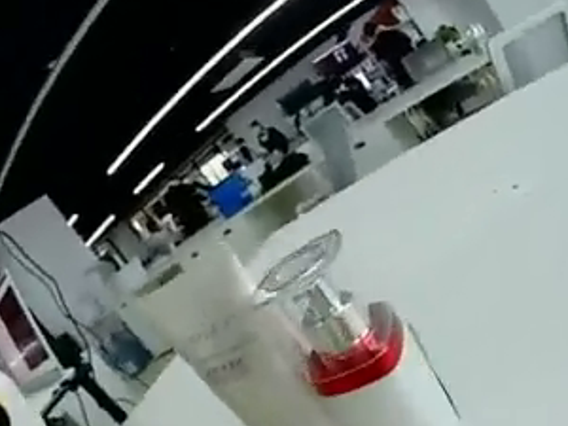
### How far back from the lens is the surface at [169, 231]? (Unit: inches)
186.6 in

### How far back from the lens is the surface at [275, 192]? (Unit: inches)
105.7 in

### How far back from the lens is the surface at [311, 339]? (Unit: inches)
5.8 in

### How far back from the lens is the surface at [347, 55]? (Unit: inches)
191.7 in

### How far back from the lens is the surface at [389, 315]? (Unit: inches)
5.8 in

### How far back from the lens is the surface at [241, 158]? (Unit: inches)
226.5 in

